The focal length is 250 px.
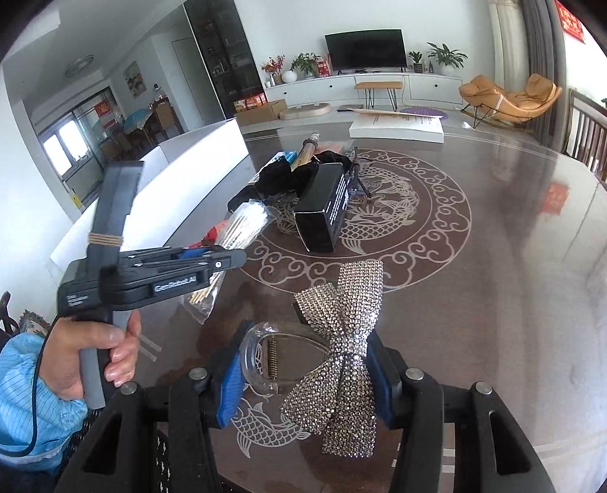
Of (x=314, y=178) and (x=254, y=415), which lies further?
(x=314, y=178)

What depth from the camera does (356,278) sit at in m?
0.12

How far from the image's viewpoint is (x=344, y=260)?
26.1 cm

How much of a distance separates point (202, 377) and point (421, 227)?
0.27 meters

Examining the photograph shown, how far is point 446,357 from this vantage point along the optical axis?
16.1 centimetres

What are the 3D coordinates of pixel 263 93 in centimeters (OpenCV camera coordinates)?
(-52.7, -206.2, 278.7)

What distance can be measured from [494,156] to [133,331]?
617mm

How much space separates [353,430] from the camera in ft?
0.24

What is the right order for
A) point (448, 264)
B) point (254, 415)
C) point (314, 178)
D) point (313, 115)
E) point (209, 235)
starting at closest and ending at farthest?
point (254, 415) → point (448, 264) → point (314, 178) → point (209, 235) → point (313, 115)

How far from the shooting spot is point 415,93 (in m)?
2.11

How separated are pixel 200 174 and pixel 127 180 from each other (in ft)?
1.11

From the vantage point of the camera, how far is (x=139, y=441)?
0.04m

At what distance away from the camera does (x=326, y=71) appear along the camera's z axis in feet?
7.74

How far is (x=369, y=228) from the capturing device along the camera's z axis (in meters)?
0.29

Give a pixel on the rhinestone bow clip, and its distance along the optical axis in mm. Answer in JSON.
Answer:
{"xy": [340, 348], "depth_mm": 94}

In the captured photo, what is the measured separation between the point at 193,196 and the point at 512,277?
20.21 inches

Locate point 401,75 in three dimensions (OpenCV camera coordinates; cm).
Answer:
(106.0, -189.2, 203.2)

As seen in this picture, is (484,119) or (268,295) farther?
(484,119)
